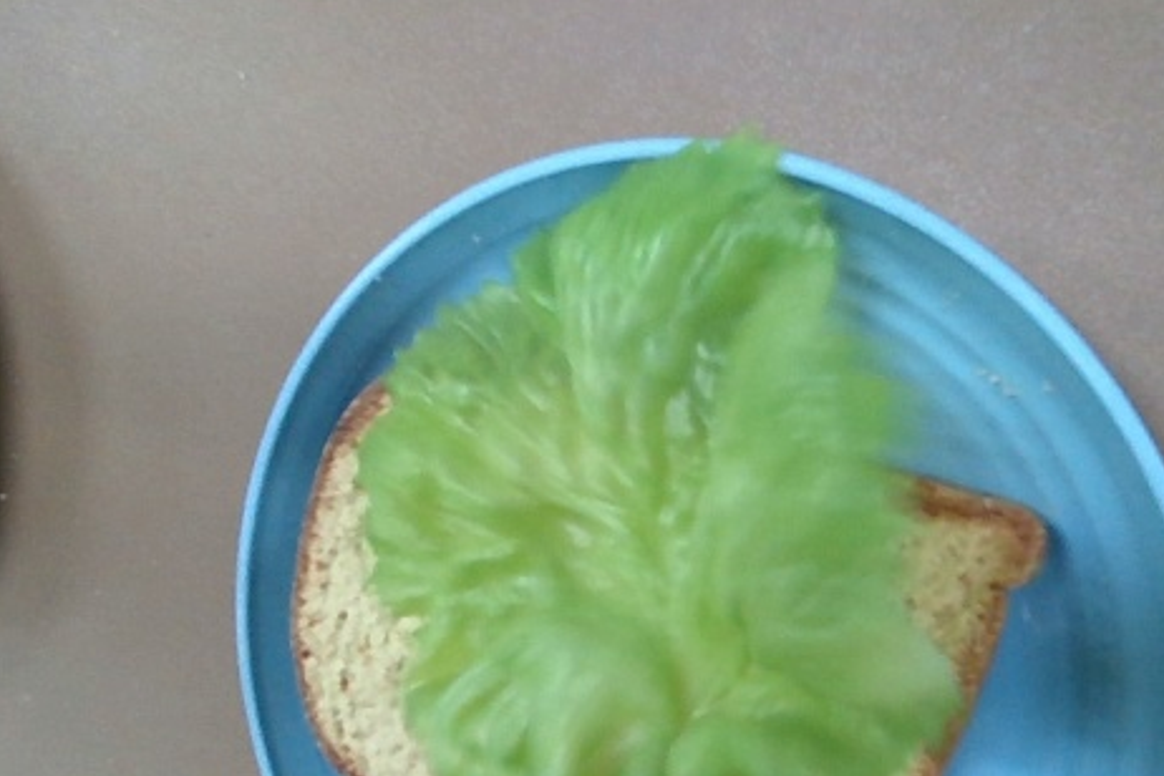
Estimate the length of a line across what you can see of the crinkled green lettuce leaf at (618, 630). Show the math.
Real size: about 8.6 cm
Edges: (403, 692), (902, 550)
Apparent size = sqrt((902 - 403)^2 + (692 - 550)^2) = 519 px
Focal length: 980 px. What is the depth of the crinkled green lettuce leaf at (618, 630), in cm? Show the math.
Depth = focal length * real size / apparent size = 980 * 8.6 / 519 = 16.2 cm
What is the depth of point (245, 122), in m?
0.23
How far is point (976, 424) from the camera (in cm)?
16.5
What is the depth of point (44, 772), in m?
0.29
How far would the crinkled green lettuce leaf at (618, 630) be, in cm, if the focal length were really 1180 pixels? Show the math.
Depth = focal length * real size / apparent size = 1180 * 8.6 / 519 = 19.6 cm
